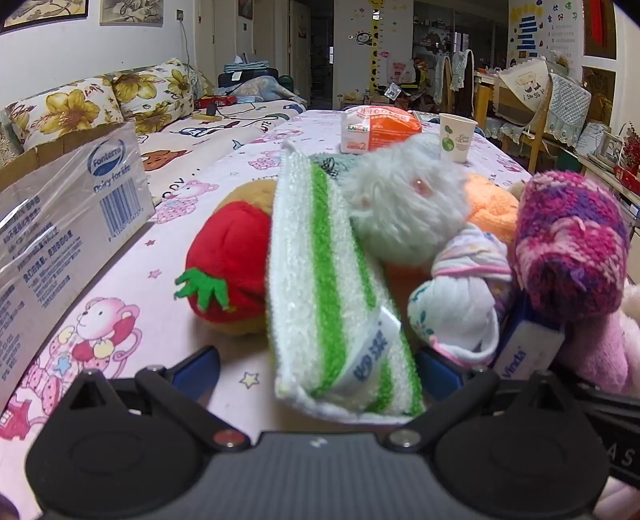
The depth at pixel (515, 307) is 112 mm.
Relative to the camera, pixel (421, 300) sits at a depth of 121 mm.
Between pixel (546, 271) and pixel (72, 363), the one lying at greater depth is pixel (72, 363).
Between pixel (513, 142) and pixel (315, 132), the object deeper in the scene is pixel (513, 142).
Looking through the camera, pixel (278, 36) is about 2590 mm away.
